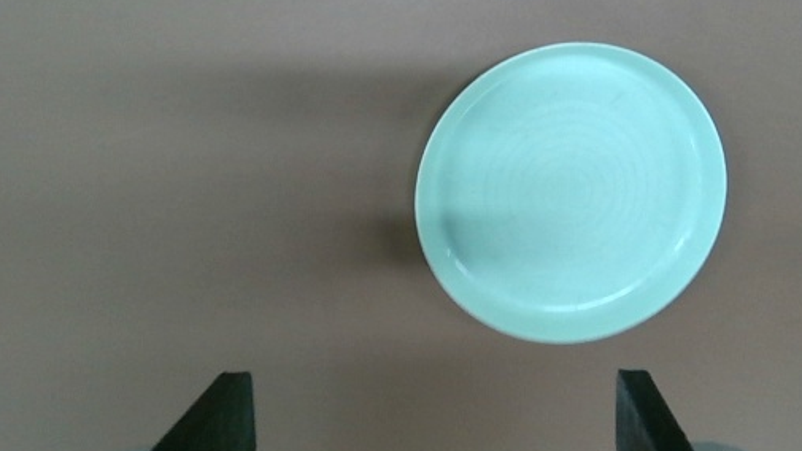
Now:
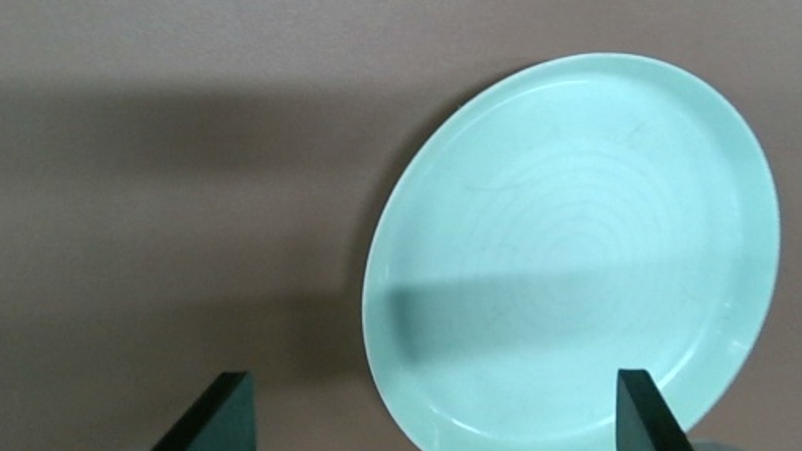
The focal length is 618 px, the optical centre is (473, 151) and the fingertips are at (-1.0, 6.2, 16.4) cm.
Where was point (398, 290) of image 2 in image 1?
[440, 197]
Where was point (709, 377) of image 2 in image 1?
[672, 281]
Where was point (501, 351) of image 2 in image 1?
[514, 246]
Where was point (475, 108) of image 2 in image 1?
[494, 76]
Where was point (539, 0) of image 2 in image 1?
[546, 5]
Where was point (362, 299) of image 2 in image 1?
[415, 202]
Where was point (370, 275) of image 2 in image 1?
[420, 186]
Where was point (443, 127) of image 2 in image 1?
[469, 88]
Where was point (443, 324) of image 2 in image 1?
[474, 223]
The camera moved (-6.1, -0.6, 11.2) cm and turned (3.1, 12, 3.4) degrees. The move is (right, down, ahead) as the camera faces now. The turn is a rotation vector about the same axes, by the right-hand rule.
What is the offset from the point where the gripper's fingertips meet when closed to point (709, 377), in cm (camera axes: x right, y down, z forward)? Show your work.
In image 1: (672, 281)
Lens distortion: small
Corrected for the turn = (672, 281) rotated by (-3.1, -12, -3.4) degrees = (546, 302)
Parallax in x = 546 - 709 = -163 px
Pixels from centre = 546 - 473 = 73 px
Depth = (focal length × move right - pixels from centre × move ahead) / parallax = (618 × (-6.1) - 73 × 11.2) / (-163) = (-3769.8 - 817.6) / (-163) = -4587.4 / (-163) = 28.1 cm
Right of the camera ≈ 10.9 cm
Down from the camera ≈ 10.4 cm
From the fingertips = (right, down, depth) - fingertips = (10.9, 10.4, 28.1) - (-1.0, 6.2, 16.4) = (11.9, 4.2, 11.7) cm
Would closing now pinch that exact spot? no
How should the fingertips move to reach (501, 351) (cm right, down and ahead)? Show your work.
In image 1: (514, 246)
Lens distortion: small
Corrected for the turn = (514, 246) rotated by (-3.1, -12, -3.4) degrees = (390, 283)
Parallax in x = 390 - 501 = -111 px
Pixels from centre = 390 - 473 = -83 px
Depth = (focal length × move right - pixels from centre × move ahead) / parallax = (618 × (-6.1) - (-83) × 11.2) / (-111) = (-3769.8 - (-929.6)) / (-111) = -2840.2 / (-111) = 25.6 cm
Right of the camera = (x - centre x) × depth / focal length = (501 - 473) × 25.6 / 618 = 1.2 cm
Down from the camera = (y - centre y) × depth / focal length = (351 - 151) × 25.6 / 618 = 8.3 cm
From the fingertips = (right, down, depth) - fingertips = (1.2, 8.3, 25.6) - (-1.0, 6.2, 16.4) = (2.2, 2.1, 9.2) cm
Would closing now pinch that exact spot? no
